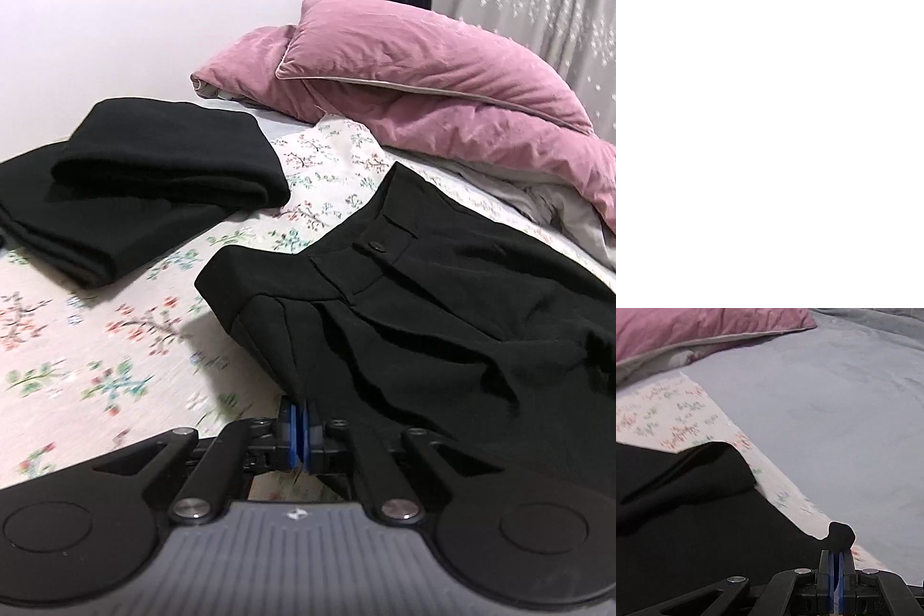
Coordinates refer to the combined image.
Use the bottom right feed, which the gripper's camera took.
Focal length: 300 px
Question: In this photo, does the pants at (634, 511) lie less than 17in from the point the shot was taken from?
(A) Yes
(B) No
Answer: A

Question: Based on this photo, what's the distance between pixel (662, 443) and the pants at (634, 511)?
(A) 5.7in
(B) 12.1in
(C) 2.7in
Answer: A

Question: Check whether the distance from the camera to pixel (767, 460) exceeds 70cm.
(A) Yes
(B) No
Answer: B

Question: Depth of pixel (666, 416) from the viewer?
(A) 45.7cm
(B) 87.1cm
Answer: A

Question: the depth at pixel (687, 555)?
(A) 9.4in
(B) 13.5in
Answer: A

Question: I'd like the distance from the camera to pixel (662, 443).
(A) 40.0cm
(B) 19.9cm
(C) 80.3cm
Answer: A

